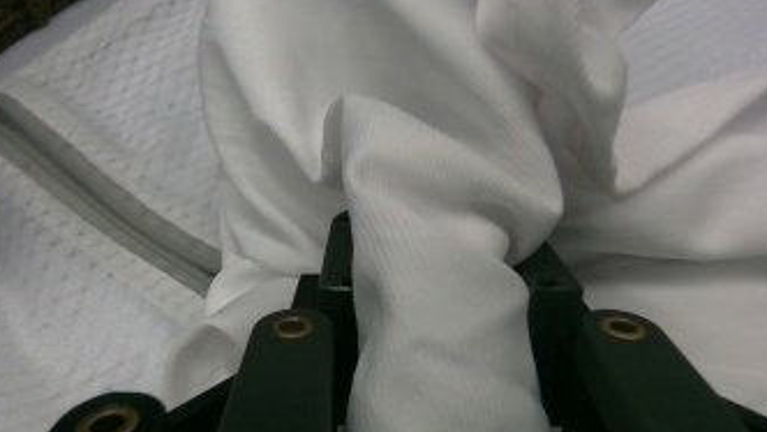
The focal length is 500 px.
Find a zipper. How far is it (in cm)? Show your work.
Pixel: (17, 135)
Opposite edges: (71, 206), (98, 169)
Span in the image = √((98 - 71)² + (206 - 169)²) = 46 px
Actual span ≈ 1.5 cm
Distance = focal length × actual span / span in the image = 500 × 1.5 / 46 = 16.3 cm
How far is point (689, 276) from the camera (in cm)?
10.6
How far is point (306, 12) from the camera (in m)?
0.101
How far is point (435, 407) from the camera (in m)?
0.063
